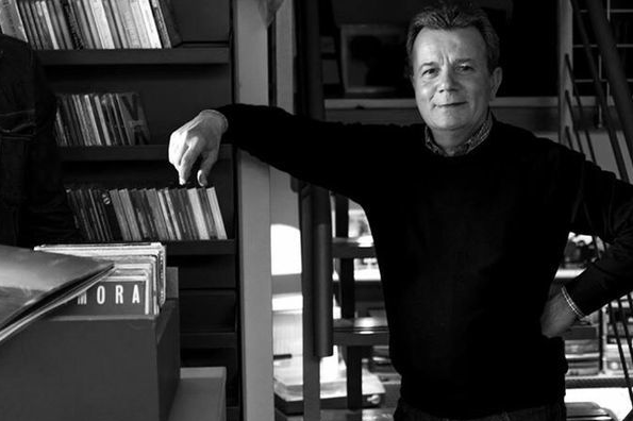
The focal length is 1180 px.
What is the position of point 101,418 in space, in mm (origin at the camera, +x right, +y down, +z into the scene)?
(-213, 206, 1183)

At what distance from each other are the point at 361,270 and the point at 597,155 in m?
1.28

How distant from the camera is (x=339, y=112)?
5.19 metres

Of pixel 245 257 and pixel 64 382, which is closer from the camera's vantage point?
pixel 64 382

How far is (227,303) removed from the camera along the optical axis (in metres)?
2.84

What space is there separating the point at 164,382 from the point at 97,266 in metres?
0.15

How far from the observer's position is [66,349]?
117 cm

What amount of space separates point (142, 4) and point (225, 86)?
0.91 ft

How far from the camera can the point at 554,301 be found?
86.4 inches

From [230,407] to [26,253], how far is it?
1479 mm

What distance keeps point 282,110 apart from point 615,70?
42.4 inches

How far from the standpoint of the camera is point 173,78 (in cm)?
284

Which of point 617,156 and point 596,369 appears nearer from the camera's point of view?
point 617,156

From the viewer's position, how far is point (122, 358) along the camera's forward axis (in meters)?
1.18

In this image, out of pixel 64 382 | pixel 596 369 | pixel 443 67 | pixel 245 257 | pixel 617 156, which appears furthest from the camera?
pixel 596 369

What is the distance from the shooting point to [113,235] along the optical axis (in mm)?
2725

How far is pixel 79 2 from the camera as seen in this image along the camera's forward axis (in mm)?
2692

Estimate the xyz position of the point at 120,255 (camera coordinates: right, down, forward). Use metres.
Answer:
(-0.22, 0.05, 1.34)

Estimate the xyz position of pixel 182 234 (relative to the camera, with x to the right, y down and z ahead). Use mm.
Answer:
(-307, 55, 2736)

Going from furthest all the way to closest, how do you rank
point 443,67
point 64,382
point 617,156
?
point 617,156
point 443,67
point 64,382

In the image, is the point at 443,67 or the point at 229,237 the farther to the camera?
the point at 229,237

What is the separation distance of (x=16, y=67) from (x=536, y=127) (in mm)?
3662

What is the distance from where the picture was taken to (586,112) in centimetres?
509
